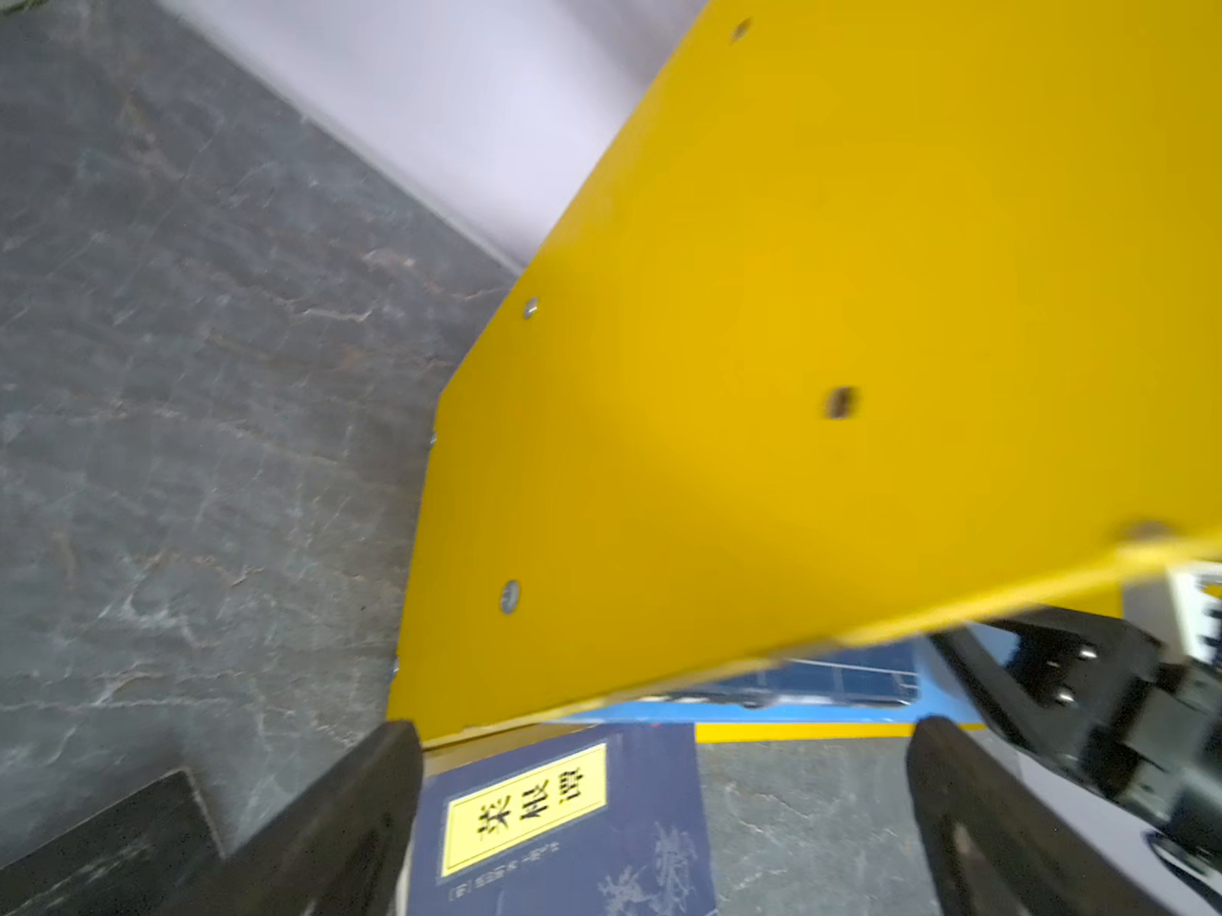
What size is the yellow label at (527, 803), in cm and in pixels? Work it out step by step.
True span ≈ 8.9 cm
Opposite edges: (444, 840), (606, 769)
Span in the image = √((606 − 444)² + (840 − 769)²) = 177 px
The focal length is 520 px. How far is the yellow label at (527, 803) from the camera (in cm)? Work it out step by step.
Distance from the camera = focal length × true span ÷ span in the image = 520 × 8.9 ÷ 177 = 26.1 cm
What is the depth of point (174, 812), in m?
0.193
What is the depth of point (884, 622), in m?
0.078
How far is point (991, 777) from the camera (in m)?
0.077
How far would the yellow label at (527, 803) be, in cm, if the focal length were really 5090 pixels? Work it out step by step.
Distance from the camera = focal length × true span ÷ span in the image = 5090 × 8.9 ÷ 177 = 255.9 cm
